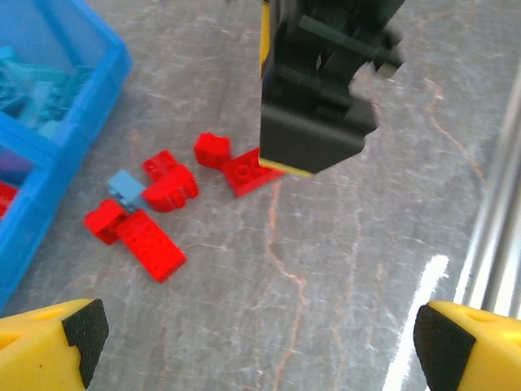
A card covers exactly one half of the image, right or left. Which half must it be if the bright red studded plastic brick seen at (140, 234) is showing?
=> Right
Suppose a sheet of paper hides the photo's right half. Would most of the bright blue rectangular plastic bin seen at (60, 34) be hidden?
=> No
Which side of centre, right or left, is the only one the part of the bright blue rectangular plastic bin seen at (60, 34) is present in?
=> Left
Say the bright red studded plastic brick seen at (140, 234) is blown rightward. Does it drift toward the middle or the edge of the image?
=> The middle
